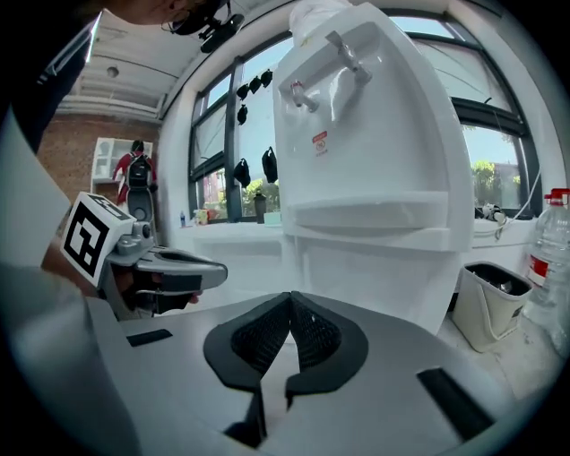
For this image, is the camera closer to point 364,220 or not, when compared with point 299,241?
Yes.
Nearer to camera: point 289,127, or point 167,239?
Point 289,127.
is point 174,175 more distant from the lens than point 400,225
Yes.
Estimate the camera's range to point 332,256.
9.6 in.
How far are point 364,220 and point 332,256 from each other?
5.0 in.
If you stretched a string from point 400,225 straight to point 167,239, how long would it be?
99.6 in.
